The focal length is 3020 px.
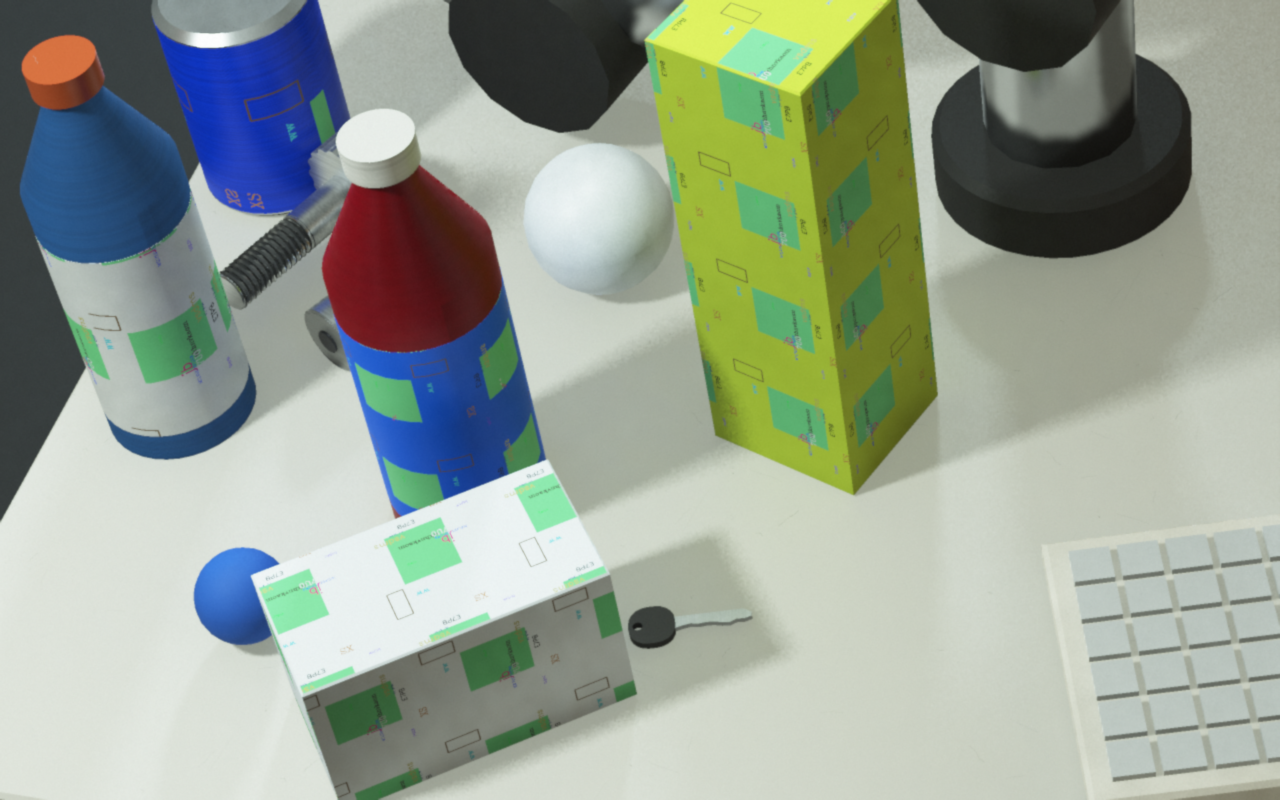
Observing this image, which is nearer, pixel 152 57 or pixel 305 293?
pixel 305 293

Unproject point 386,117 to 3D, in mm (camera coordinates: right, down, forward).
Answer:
(-96, -106, 1138)

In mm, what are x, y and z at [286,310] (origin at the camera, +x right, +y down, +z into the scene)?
(-161, -41, 1372)

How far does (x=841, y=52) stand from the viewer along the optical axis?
1.104 m

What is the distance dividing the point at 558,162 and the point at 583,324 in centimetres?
7.4

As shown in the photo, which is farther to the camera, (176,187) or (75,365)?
(75,365)

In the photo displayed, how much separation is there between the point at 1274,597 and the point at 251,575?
403 mm

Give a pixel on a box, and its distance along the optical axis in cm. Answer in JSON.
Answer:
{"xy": [448, 634], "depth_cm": 112.6}

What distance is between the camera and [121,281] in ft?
4.067

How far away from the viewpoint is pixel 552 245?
1312 mm

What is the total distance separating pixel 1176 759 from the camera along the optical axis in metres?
1.111

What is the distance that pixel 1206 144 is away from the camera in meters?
1.363

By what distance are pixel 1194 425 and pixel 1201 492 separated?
0.122ft

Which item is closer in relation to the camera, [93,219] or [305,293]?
[93,219]

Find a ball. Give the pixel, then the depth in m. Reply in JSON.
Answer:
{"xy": [233, 596], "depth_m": 1.208}

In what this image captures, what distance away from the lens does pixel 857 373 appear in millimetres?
1208

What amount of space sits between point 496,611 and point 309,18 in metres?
0.354

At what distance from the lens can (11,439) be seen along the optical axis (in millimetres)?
2313

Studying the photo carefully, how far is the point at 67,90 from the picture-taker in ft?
3.906
